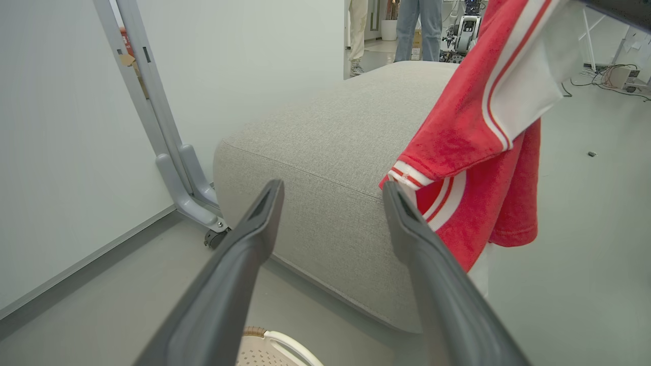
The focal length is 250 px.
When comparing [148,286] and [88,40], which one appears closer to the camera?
[88,40]

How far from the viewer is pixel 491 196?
0.204m

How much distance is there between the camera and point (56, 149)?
0.482 meters

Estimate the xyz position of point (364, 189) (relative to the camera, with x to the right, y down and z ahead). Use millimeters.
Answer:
(57, 23, 359)

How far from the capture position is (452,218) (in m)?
0.222

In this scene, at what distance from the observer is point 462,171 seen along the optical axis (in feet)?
0.696

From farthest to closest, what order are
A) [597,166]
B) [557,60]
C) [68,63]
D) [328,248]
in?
[597,166] → [68,63] → [328,248] → [557,60]

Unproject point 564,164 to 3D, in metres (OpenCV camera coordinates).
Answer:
(0.988, -0.037, 0.984)

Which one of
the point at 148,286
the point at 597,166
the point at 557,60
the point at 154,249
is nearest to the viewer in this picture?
the point at 557,60

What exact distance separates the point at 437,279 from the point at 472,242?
186 millimetres

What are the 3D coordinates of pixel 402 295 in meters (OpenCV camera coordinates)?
(0.112, 0.175, 0.355)

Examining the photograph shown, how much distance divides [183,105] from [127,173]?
229 millimetres

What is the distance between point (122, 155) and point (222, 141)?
0.277 m

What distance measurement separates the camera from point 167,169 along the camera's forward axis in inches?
26.80

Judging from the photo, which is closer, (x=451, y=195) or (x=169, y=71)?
(x=451, y=195)

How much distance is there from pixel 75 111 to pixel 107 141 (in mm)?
87

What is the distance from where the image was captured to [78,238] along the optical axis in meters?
0.549

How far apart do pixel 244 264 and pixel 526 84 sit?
232mm

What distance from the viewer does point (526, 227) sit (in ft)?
0.784

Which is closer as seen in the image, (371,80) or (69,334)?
(69,334)

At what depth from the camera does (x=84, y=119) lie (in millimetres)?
508

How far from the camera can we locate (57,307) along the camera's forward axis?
1.760ft

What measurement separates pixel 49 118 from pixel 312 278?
607mm
